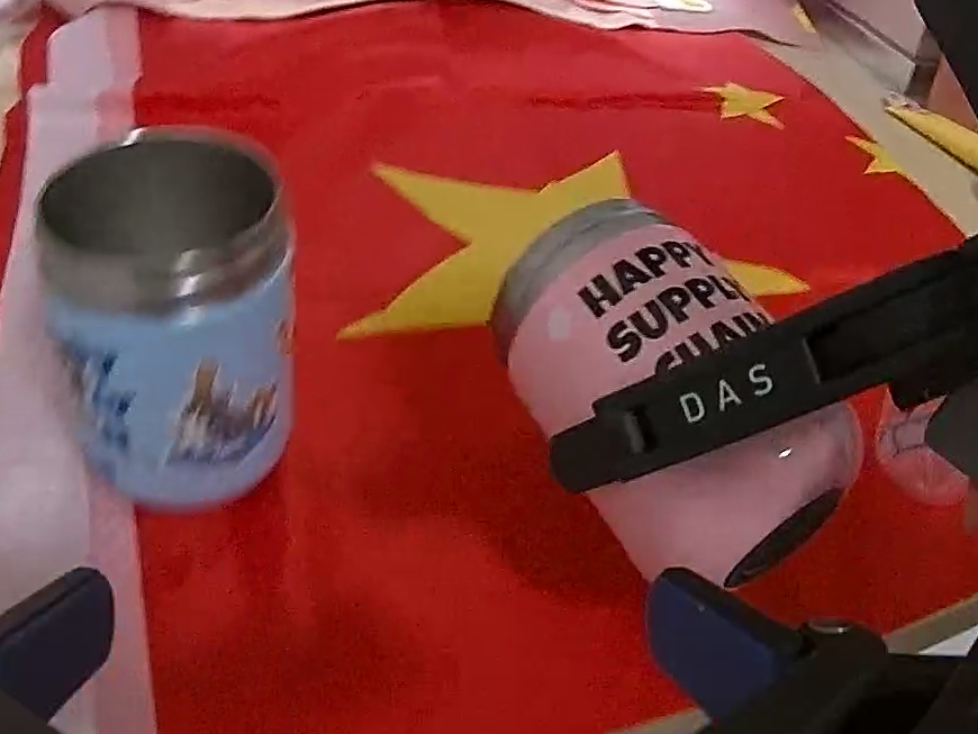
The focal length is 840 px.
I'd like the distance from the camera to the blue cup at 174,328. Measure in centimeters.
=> ~23.2 centimeters
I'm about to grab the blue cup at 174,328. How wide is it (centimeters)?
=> ~7.7 centimeters
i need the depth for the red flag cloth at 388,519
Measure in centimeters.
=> ~30.3 centimeters
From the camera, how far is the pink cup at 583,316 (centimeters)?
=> ~23.8 centimeters
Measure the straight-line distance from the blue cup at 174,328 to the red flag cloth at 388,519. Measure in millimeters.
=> ~114 millimeters
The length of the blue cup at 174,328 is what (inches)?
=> ~5.2 inches
